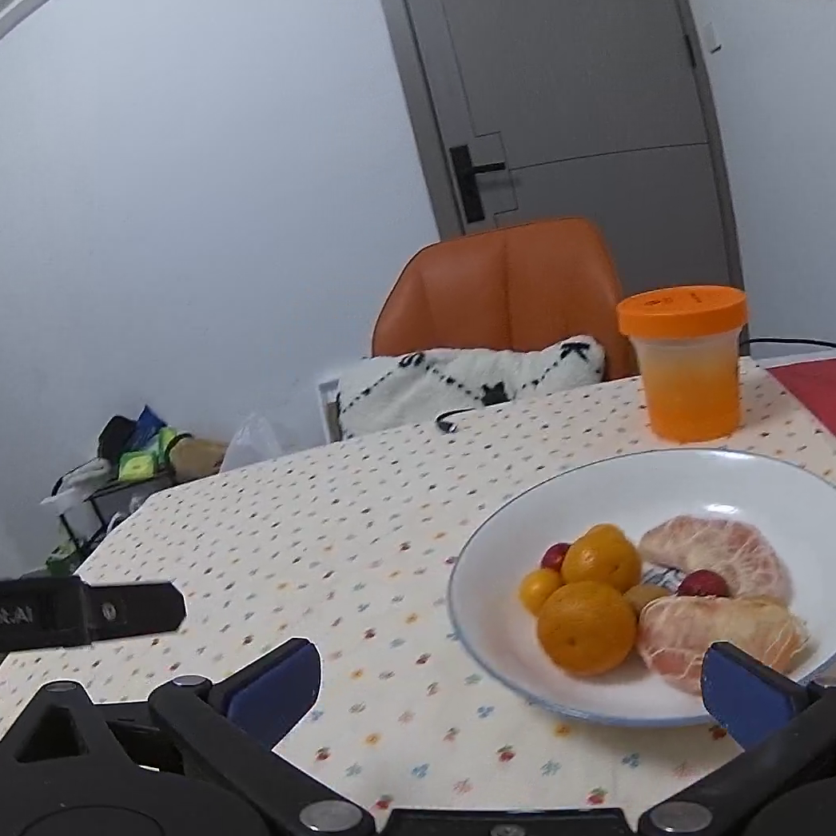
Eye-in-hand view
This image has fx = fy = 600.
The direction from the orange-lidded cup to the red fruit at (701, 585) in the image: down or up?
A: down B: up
A: down
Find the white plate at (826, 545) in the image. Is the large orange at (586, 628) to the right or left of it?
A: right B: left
B: left
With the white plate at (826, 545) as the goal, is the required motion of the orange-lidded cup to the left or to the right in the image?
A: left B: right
B: right
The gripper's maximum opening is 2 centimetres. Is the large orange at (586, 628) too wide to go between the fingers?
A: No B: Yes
B: Yes
